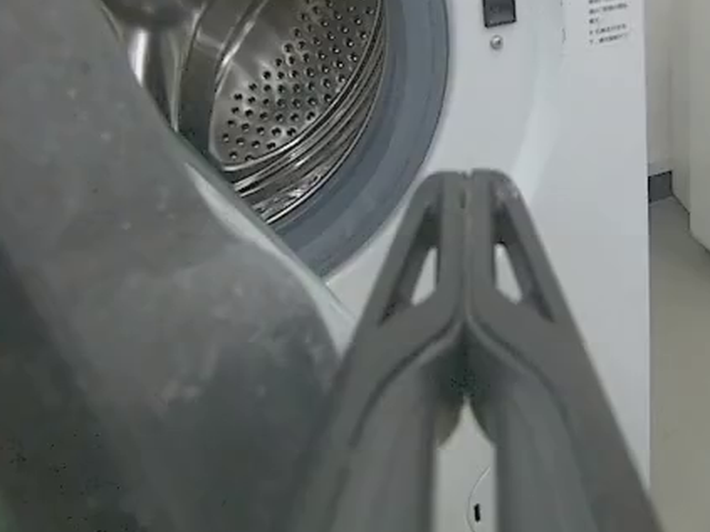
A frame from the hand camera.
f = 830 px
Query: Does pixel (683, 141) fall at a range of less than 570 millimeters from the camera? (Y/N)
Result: N.
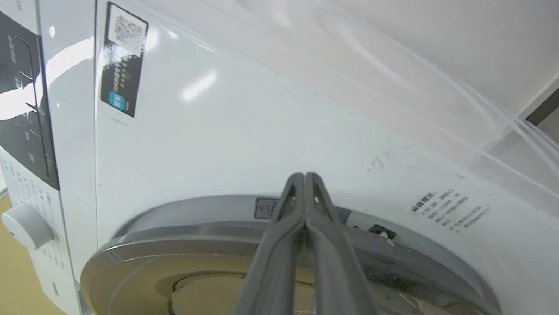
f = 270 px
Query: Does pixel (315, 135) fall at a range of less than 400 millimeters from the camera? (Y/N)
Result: Y.
